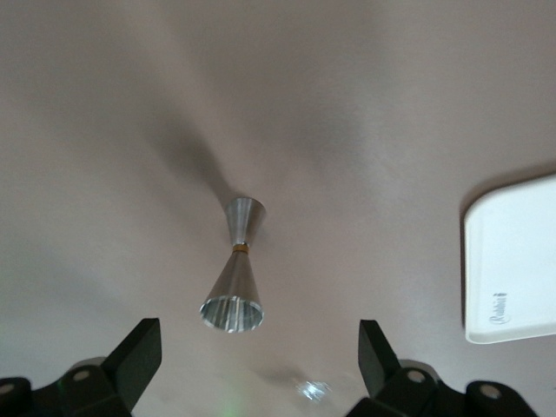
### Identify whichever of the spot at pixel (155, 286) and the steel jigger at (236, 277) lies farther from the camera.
spot at pixel (155, 286)

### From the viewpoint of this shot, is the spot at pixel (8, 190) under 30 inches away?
yes

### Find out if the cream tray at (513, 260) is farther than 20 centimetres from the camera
yes

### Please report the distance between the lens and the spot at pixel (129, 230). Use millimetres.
353

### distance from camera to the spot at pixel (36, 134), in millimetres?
275

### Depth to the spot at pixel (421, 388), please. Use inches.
3.9

